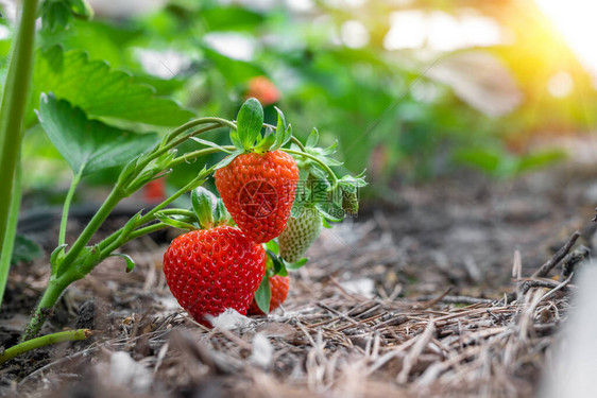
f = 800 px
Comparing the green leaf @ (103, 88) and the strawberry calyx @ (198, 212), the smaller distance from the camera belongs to the strawberry calyx.
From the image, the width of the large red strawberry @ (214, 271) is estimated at 37mm.
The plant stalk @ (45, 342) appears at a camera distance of 290mm.
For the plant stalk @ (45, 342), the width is 4mm.
